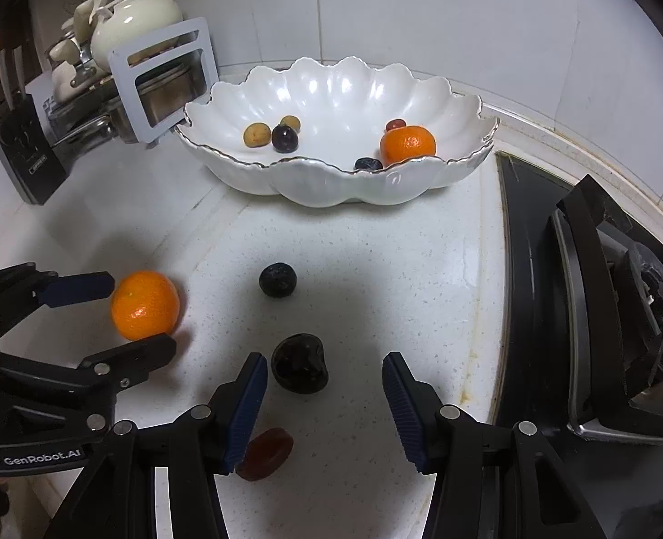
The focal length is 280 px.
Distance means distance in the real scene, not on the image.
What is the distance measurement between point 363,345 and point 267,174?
108 mm

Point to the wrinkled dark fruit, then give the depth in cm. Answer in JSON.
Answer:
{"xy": [299, 363], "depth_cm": 12.1}

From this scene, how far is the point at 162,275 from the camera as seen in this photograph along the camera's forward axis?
0.146 metres

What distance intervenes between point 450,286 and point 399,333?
4.9 centimetres

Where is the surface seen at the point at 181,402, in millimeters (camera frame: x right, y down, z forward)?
(-83, 73, 126)

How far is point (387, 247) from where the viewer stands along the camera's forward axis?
0.617 ft

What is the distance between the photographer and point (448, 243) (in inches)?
7.50

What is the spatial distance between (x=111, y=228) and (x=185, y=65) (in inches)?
11.71

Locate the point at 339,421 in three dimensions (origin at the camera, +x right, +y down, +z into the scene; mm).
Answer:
(4, 74, 123)

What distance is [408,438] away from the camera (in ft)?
0.248

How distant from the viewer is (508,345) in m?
0.140

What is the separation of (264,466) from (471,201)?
0.244 meters

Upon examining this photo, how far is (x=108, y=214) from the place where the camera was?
23.1 centimetres

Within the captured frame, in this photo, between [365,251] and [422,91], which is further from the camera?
[422,91]

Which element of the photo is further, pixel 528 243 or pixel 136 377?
pixel 528 243

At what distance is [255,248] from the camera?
19.0 cm

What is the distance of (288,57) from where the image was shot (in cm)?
33.5

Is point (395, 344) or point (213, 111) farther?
point (213, 111)
